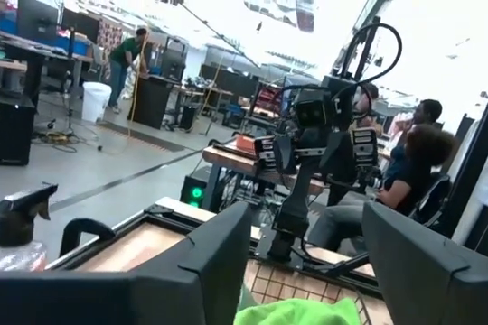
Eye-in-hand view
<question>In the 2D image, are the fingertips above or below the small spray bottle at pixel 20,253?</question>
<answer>above</answer>
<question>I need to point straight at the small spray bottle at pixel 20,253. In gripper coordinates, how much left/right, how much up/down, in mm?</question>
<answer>left 314 millimeters, down 154 millimeters</answer>
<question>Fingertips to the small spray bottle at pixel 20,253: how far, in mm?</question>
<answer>393 millimeters</answer>
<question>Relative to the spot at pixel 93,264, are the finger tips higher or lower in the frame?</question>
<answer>higher</answer>
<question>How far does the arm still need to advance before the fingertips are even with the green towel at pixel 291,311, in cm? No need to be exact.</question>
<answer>23 centimeters</answer>
